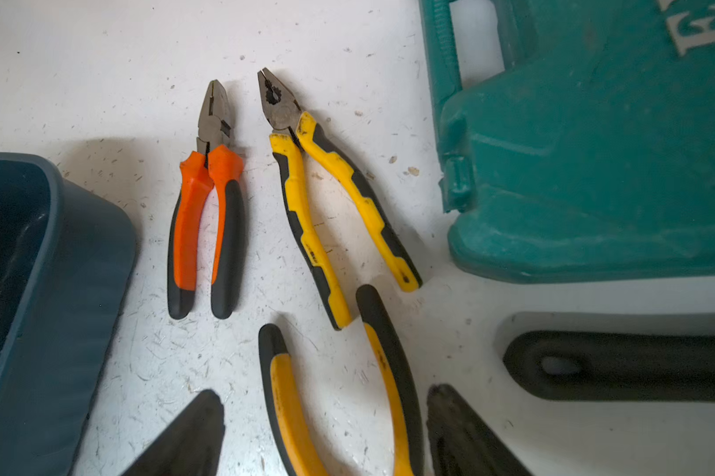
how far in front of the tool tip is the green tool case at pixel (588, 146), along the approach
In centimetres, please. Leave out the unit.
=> 4.6
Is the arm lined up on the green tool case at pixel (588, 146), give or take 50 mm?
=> No.
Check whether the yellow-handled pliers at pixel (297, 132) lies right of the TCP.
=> No.
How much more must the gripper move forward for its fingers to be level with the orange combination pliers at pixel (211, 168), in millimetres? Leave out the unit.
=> 137
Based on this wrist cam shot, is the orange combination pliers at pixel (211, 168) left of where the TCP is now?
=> Yes.
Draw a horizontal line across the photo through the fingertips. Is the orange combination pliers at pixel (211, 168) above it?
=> Yes.
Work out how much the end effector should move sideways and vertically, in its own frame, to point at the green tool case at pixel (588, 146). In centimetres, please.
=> 9.0 right, then 6.9 up
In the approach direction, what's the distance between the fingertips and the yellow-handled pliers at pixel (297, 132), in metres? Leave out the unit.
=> 0.139
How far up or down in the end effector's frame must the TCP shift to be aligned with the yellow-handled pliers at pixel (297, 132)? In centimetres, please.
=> 6.0 up
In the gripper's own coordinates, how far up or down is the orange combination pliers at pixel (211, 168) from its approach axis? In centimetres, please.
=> 3.9 up
